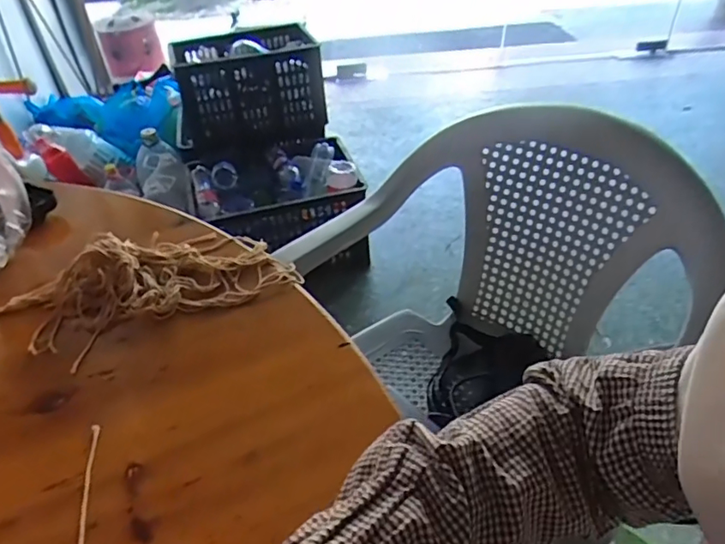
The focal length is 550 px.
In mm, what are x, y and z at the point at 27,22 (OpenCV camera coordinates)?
(-1319, -981, 2166)

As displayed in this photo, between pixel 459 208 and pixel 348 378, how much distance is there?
1.62 meters

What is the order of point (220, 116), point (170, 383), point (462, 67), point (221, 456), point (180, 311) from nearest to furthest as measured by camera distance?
point (221, 456)
point (170, 383)
point (180, 311)
point (220, 116)
point (462, 67)

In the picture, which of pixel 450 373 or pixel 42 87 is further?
pixel 42 87

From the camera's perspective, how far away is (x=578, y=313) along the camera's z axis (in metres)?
0.83

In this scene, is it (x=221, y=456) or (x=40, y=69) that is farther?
(x=40, y=69)

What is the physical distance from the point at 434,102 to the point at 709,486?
2507 millimetres

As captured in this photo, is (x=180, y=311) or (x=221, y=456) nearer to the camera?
(x=221, y=456)

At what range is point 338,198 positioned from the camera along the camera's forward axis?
1.56m

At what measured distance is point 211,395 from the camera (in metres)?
0.43

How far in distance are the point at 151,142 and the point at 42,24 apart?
3.387ft

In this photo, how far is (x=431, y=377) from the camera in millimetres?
916

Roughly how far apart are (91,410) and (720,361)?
0.42m

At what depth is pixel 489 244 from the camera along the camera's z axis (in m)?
0.90

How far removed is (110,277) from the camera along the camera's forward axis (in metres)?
0.52

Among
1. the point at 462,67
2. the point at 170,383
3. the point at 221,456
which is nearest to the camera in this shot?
the point at 221,456

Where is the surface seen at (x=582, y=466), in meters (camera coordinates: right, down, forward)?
(0.132, 0.116, 0.329)

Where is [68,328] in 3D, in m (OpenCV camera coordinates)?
(-0.264, 0.051, 0.495)

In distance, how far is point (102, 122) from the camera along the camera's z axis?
208.8cm

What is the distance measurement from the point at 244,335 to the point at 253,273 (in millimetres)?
85

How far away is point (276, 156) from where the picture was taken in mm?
1673

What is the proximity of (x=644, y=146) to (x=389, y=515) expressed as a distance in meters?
0.67

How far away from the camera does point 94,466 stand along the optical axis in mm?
392
